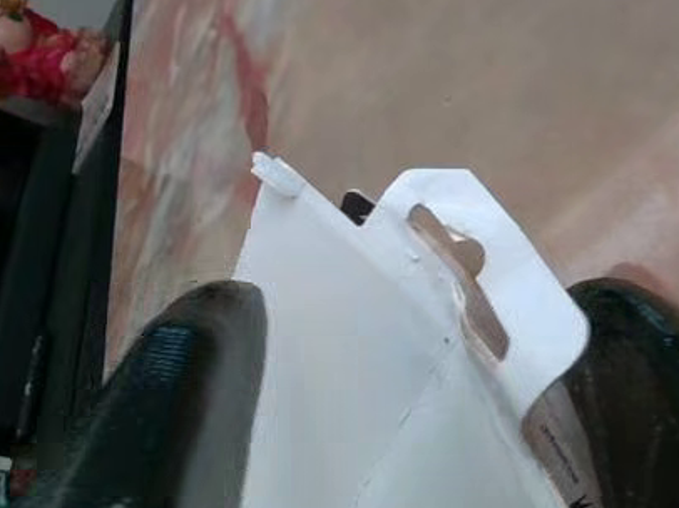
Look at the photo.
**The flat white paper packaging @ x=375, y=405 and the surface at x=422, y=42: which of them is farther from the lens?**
the surface at x=422, y=42

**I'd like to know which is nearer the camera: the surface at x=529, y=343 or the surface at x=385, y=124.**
the surface at x=529, y=343

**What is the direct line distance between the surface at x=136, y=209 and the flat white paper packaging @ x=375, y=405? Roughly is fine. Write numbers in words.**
thirty centimetres

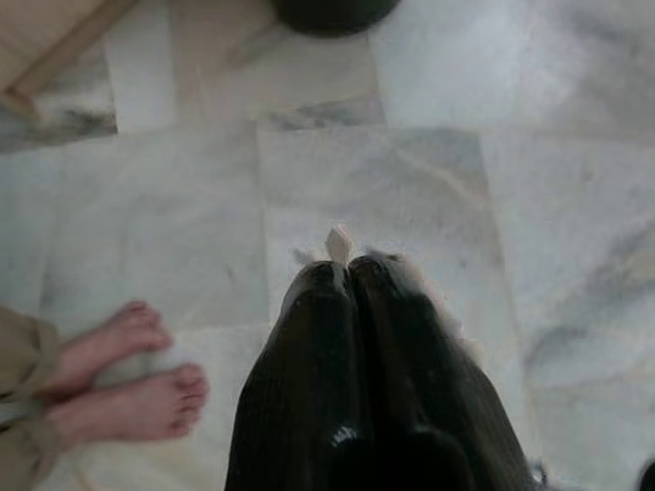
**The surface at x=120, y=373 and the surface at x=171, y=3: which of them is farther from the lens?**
the surface at x=171, y=3

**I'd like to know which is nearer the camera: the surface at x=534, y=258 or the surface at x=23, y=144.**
the surface at x=534, y=258

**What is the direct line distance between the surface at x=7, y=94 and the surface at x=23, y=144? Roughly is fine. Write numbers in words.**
nine centimetres

